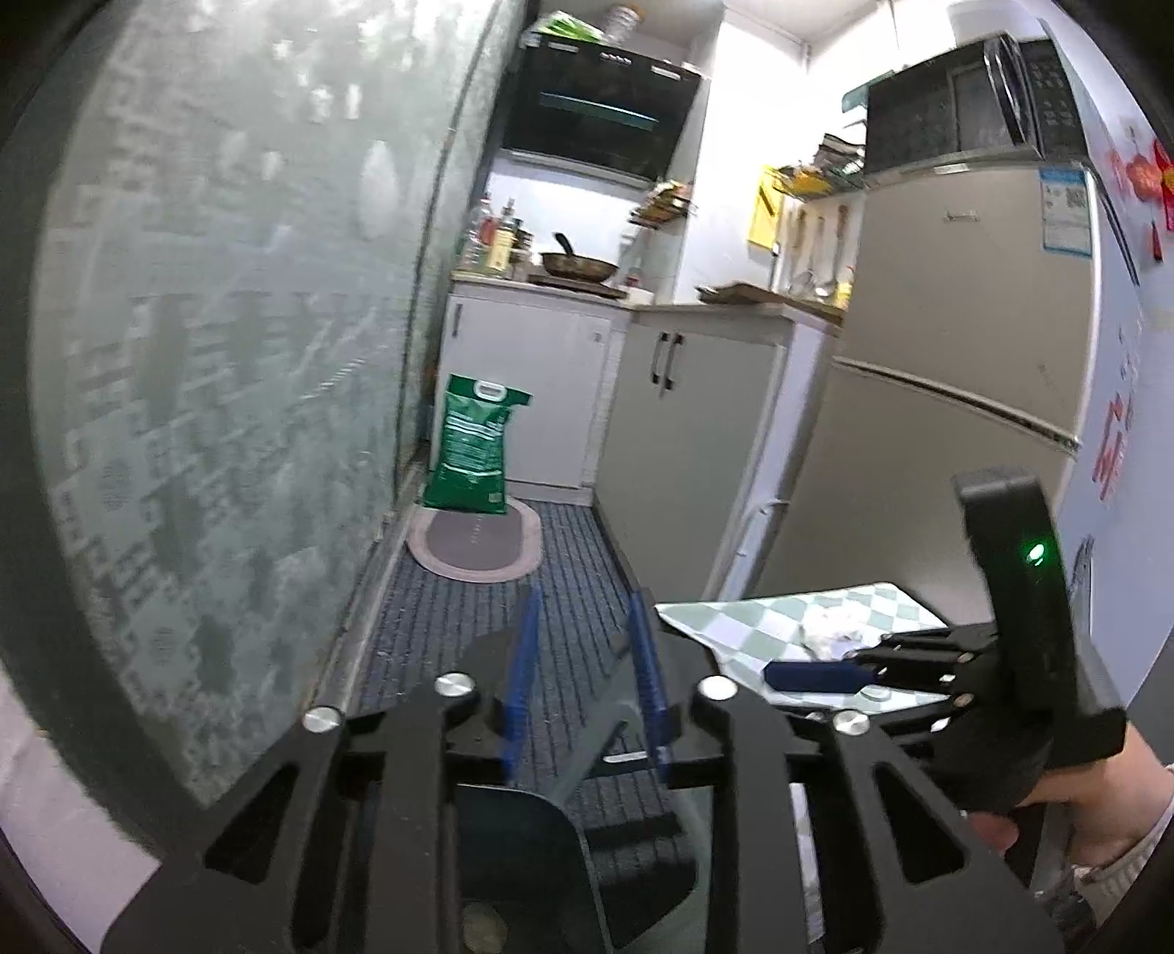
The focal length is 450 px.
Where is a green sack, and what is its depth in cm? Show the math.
Position in the image: (470, 465)
Endpoints: (463, 510), (491, 382)
Size in the image = √((491 - 463)² + (510 - 382)²) = 131 px
Physical size ≈ 41.2 cm
Depth = focal length × physical size / size in the image = 450 × 41.2 / 131 = 141.5 cm
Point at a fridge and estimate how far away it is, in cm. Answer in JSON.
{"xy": [955, 379], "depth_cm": 35.7}
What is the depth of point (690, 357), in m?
0.931
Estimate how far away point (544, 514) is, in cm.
150.9
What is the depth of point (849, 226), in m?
1.033
